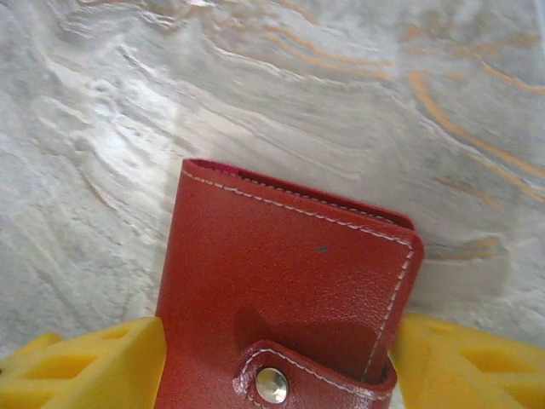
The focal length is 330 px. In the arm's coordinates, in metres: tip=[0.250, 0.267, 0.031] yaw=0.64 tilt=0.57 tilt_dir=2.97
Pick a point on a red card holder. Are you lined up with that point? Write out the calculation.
Red card holder: at (288, 277)
Where the gripper would land: (277, 330)
Offset right in the picture ≈ 0.004 m
Offset up in the picture ≈ 0.015 m
Picture right, in the arm's axes = (cos(yaw), sin(yaw)) = (cos(0.64), sin(0.64)) = (0.802, 0.597)
Picture up, in the arm's axes = (-sin(yaw), cos(yaw)) = (-0.597, 0.802)
Move = offset right × picture right + offset up × picture up = 0.004 × (0.802, 0.597) + 0.015 × (-0.597, 0.802) = (-0.006, 0.014) m
Goal = tip + move = (0.250, 0.267) + (-0.006, 0.014) = (0.244, 0.281) m
Length of the move = √((-0.006)² + 0.014²) = 0.015 m
Lined up (within 0.02 m)? 0.015 < 0.02, so yes
